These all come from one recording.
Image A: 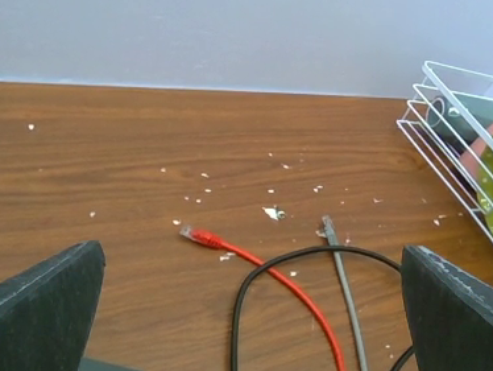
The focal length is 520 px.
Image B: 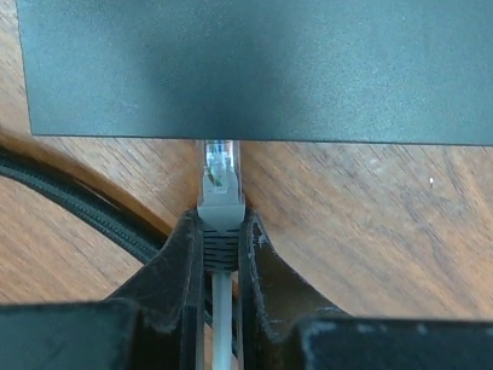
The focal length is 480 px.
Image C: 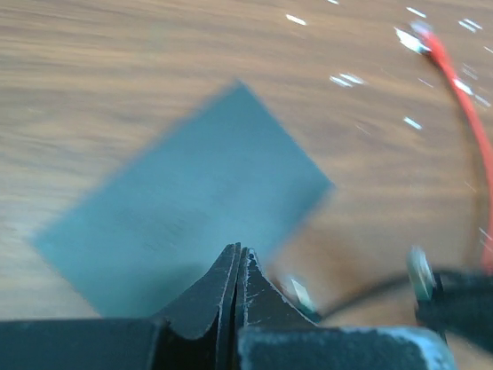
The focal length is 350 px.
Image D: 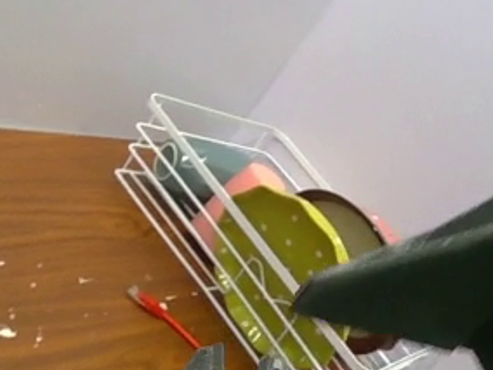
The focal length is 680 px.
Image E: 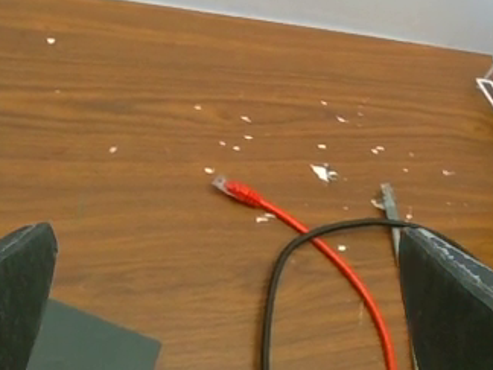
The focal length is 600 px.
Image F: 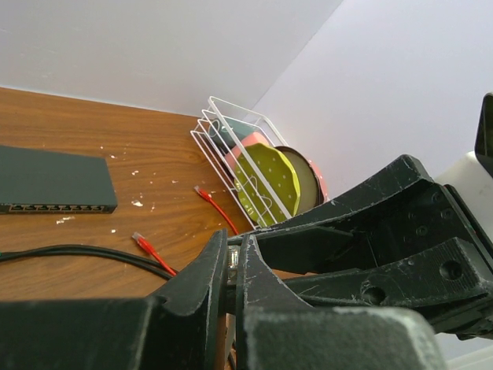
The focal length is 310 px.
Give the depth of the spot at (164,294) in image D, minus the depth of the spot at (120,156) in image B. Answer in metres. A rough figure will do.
0.58 metres
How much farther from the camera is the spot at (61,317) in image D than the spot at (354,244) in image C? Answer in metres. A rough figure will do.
0.35 metres
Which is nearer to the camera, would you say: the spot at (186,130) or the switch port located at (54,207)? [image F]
the switch port located at (54,207)
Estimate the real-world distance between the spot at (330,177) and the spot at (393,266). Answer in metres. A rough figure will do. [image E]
0.10 metres
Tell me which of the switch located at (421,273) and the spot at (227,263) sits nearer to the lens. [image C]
the spot at (227,263)
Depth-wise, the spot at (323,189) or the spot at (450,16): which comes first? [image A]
the spot at (323,189)
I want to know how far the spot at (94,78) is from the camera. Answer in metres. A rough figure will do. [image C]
0.24 metres
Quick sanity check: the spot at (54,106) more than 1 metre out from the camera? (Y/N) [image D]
N
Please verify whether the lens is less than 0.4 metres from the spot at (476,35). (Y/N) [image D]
N
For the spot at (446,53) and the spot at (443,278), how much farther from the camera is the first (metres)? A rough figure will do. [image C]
0.14 metres
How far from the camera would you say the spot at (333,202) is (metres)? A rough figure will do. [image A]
0.64 metres
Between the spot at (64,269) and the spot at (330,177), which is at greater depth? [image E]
the spot at (330,177)
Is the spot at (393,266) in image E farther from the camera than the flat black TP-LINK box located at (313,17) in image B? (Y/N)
Y
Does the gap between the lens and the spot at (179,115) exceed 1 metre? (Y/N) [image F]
N
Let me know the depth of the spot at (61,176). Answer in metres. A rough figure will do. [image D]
0.78 metres
